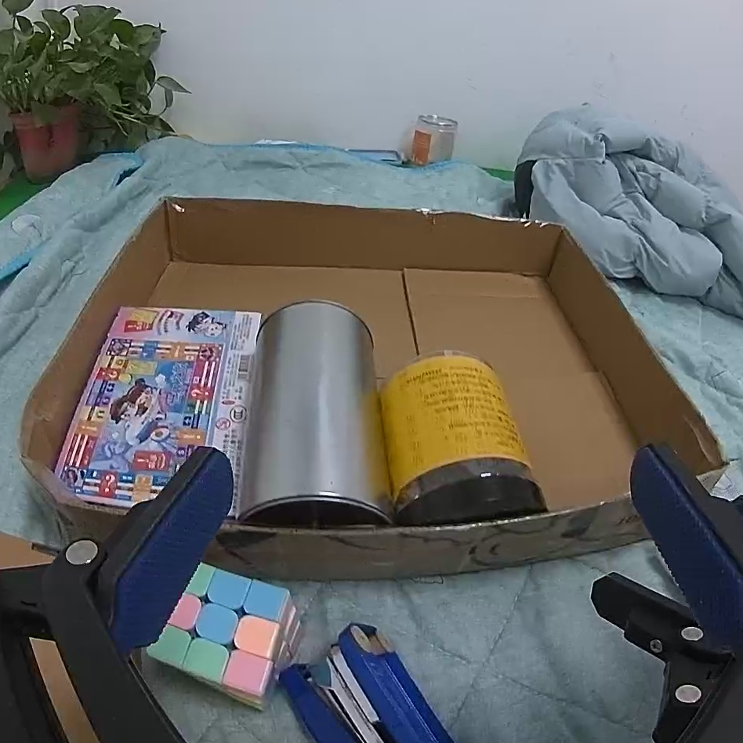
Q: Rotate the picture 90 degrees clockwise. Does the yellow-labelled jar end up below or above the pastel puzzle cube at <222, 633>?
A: below
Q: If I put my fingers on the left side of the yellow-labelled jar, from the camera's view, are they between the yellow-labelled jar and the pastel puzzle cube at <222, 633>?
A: yes
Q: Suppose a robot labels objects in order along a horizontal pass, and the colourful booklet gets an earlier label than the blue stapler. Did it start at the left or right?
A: left
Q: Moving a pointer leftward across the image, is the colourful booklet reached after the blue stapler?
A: yes
